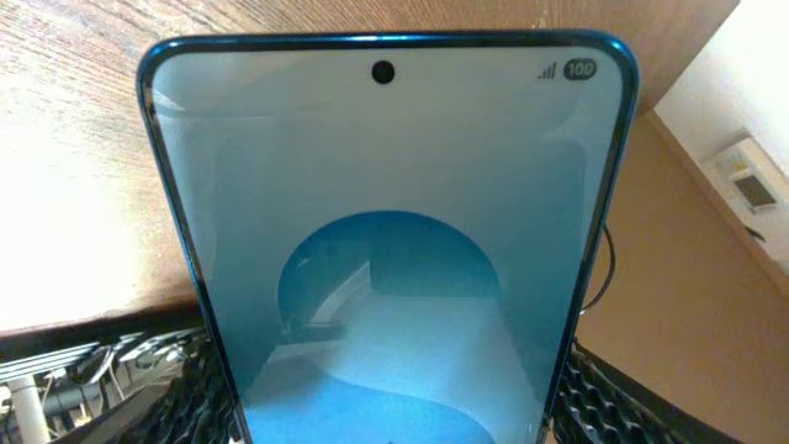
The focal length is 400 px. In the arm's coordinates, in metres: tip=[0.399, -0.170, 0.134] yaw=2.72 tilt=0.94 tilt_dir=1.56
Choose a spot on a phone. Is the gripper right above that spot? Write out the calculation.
Phone: at (390, 162)
Where the gripper would land: (391, 364)
Gap right in the image: about 0.016 m
Gap up in the image: about 0.039 m
Image right, in the arm's axes = (cos(yaw), sin(yaw)) = (cos(2.72), sin(2.72)) = (-0.912, 0.409)
Image up, in the arm's axes = (-sin(yaw), cos(yaw)) = (-0.409, -0.912)
Move = gap right * image right + gap up * image up = 0.016 * (-0.912, 0.409) + 0.039 * (-0.409, -0.912) = (-0.031, -0.029) m
Target = tip + move = (0.399, -0.170) + (-0.031, -0.029) = (0.368, -0.199) m
Length of the move = sqrt((-0.031)^2 + (-0.029)^2) = 0.042 m
Lined up (within 0.02 m)? 0.042 >= 0.02, so no
